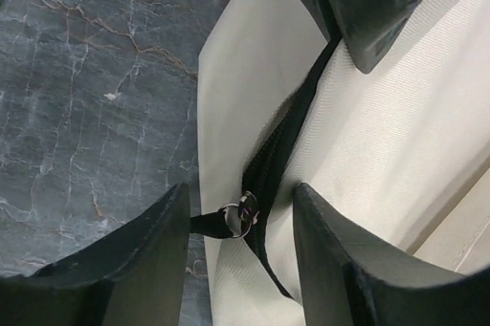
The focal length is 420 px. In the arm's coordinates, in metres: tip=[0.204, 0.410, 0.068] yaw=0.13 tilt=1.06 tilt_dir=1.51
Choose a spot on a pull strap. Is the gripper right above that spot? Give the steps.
Pull strap: pixel (237, 222)
Going straight down, the gripper lands at: (241, 191)
Gap right in the picture ≈ 0.000 m
Gap up in the picture ≈ -0.011 m
Picture right, in the arm's axes = (cos(yaw), sin(yaw)) = (cos(0.13), sin(0.13)) = (0.992, 0.130)
Picture up, in the arm's axes = (-sin(yaw), cos(yaw)) = (-0.130, 0.992)
Move = gap right * picture right + gap up * picture up = 0.000 * (0.992, 0.130) + (-0.011) * (-0.130, 0.992) = (0.001, -0.011) m
Goal = tip + move = (0.204, 0.410) + (0.001, -0.011) = (0.205, 0.399) m
Length of the move = sqrt(0.001^2 + (-0.011)^2) = 0.011 m
Lined up (within 0.02 m)? 0.011 < 0.02, so yes
